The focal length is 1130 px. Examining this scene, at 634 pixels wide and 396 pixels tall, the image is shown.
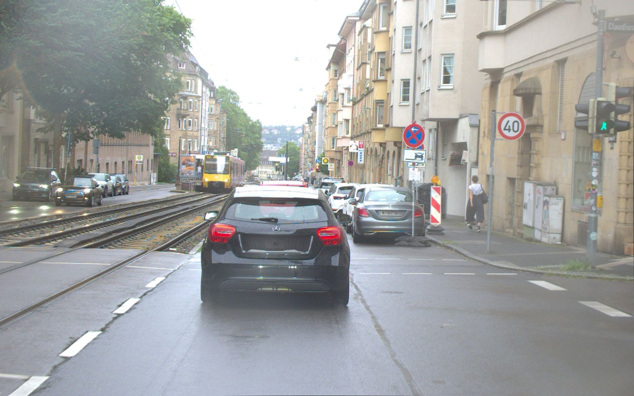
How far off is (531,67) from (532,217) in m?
4.43

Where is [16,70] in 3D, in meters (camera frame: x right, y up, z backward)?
(-10.99, 4.51, -41.58)

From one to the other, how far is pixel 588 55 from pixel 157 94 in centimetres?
4339

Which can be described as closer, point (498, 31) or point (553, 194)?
point (553, 194)

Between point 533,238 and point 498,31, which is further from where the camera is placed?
point 498,31

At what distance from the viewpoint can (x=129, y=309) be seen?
12.7 meters

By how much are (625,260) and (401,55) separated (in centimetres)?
4600

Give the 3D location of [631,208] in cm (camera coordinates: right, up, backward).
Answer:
(602, -27, -2150)

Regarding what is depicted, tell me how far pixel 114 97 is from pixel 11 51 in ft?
76.5

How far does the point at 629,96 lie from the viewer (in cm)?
1858

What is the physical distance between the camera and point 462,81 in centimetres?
4313

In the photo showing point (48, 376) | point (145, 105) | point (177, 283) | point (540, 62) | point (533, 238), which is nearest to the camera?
point (48, 376)

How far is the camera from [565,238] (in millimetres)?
25776

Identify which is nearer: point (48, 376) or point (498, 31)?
point (48, 376)

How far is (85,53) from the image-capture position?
42592 millimetres

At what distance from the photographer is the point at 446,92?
1721 inches

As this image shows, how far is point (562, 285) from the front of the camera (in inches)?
648

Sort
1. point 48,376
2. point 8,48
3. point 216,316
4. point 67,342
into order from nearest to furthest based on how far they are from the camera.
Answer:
point 48,376 → point 67,342 → point 216,316 → point 8,48

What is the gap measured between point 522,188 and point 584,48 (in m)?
7.82

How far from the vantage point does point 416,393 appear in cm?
806

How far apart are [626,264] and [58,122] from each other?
62.6m

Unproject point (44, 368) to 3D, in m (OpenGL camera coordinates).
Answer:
(-2.10, -1.35, -8.77)

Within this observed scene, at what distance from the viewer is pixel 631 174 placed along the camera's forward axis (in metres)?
21.6
